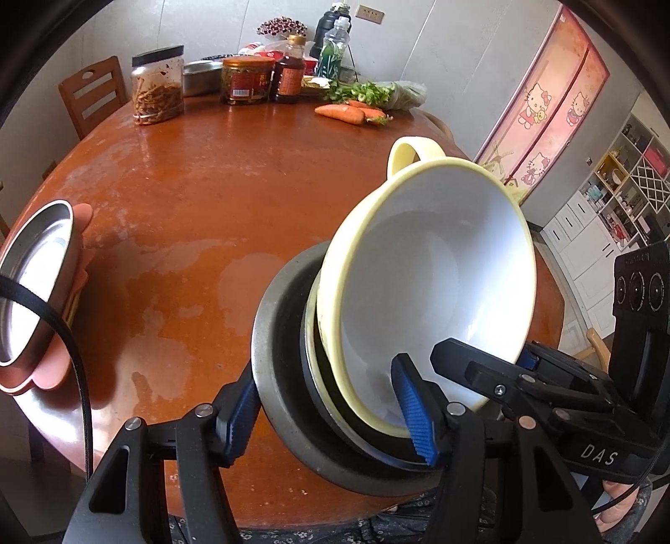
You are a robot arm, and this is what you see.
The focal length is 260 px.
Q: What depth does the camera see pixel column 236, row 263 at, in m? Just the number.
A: 0.183
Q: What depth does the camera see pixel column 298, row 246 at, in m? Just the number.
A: 0.206
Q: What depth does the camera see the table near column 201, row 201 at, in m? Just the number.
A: 0.208
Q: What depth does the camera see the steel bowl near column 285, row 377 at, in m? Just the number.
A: 0.093
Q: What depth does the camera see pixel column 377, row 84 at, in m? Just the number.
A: 0.472
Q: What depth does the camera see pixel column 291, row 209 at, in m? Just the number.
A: 0.229
